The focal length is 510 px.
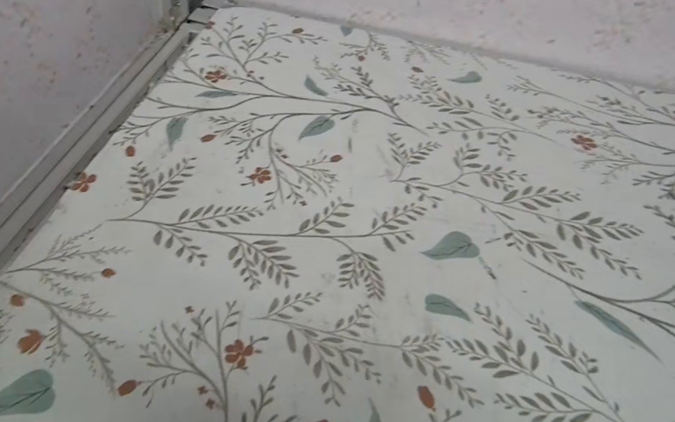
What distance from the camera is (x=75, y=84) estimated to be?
378 mm

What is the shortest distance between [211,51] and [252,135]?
0.10 meters

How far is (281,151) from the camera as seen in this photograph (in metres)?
0.33

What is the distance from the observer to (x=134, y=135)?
12.53 inches

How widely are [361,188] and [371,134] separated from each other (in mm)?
51

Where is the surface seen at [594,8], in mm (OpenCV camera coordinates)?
(202, -153, 450)

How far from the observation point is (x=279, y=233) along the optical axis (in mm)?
283

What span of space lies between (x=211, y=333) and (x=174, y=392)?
3.1 cm

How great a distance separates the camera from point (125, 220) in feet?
0.89

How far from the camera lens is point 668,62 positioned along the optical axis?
46.5cm

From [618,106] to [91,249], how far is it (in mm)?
378

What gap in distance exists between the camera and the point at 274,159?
1.057 ft

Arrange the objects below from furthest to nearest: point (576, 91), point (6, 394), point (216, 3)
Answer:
point (216, 3), point (576, 91), point (6, 394)

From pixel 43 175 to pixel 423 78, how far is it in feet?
0.95

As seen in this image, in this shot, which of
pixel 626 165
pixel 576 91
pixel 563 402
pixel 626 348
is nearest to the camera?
pixel 563 402

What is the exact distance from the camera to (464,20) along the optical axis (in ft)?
1.55

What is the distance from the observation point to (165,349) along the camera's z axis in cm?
22.6

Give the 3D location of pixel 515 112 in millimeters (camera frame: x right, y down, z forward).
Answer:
(122, -66, 389)

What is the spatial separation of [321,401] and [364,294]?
0.06 metres

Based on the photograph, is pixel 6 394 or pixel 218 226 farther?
pixel 218 226

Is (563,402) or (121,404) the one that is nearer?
(121,404)

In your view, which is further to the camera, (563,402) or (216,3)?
(216,3)

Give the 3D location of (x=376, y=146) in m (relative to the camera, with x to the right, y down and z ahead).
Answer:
(0.022, -0.039, 0.343)
